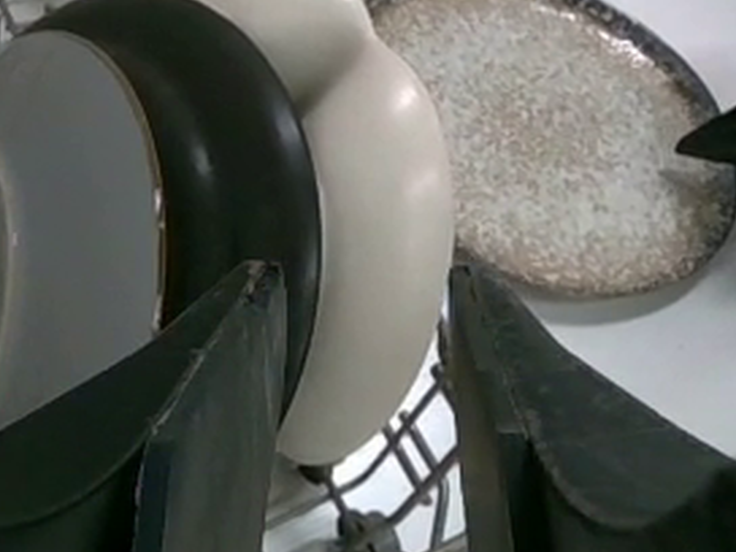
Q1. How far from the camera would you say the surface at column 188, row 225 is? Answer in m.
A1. I'd say 0.333 meters.

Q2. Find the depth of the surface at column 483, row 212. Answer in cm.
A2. Somewhere near 64.2 centimeters.

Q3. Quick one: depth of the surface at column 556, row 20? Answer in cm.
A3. I'd estimate 74.7 centimeters.

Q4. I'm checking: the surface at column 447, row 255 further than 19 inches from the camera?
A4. No

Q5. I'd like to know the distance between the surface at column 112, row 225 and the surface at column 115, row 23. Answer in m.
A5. Around 0.100 meters, point to point.

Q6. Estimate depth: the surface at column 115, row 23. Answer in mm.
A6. Somewhere near 380 millimeters.

